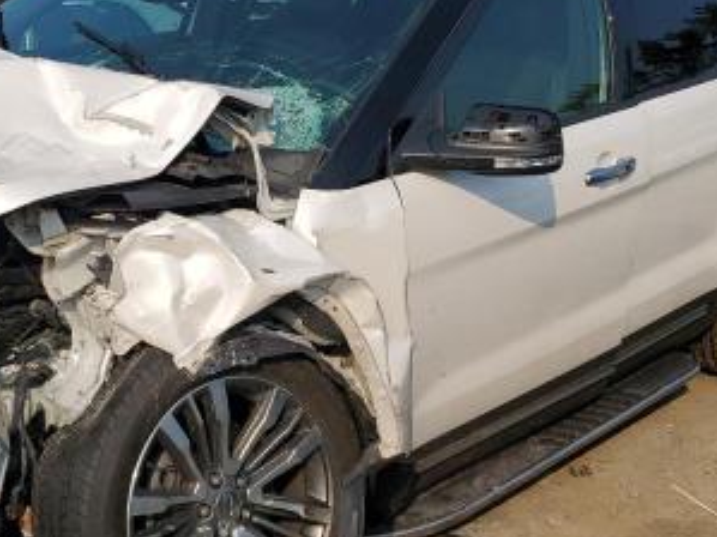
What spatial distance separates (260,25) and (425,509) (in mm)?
1507

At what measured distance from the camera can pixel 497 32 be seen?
153 inches

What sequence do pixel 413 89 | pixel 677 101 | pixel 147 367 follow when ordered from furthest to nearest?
pixel 677 101 > pixel 413 89 > pixel 147 367

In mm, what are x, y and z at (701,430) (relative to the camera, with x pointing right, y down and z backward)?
(1357, 648, -5450)

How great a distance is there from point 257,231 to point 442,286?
2.34 feet

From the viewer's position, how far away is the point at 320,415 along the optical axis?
3.32 meters

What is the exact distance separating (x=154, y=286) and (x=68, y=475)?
0.47m

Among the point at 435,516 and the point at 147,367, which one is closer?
the point at 147,367

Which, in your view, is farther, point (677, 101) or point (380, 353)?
point (677, 101)

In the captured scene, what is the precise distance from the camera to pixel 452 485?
4014 mm

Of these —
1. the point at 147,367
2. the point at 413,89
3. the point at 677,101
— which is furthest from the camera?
the point at 677,101

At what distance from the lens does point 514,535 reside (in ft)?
14.3

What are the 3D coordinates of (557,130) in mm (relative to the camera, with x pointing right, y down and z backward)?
(491, -344, -3372)

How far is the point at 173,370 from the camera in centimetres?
297

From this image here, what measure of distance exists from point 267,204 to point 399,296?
461 millimetres

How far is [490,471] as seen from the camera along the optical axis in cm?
414

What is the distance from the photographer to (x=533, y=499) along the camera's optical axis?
466cm

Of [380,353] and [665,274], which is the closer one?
[380,353]

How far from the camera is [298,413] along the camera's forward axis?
327 centimetres

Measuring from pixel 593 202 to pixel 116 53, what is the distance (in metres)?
1.54

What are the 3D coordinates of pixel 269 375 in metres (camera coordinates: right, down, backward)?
(-0.22, 0.26, -3.18)

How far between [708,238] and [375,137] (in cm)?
209

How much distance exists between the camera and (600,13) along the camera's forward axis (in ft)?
14.3
